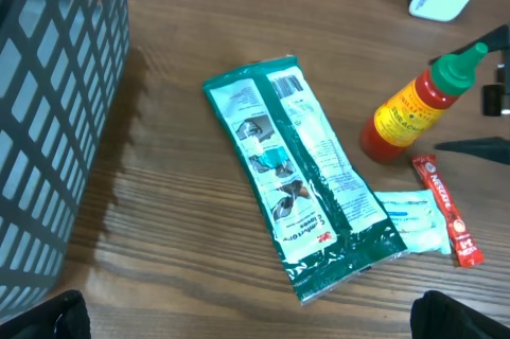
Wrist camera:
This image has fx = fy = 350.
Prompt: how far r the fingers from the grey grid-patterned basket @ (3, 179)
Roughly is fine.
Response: ~7 inches.

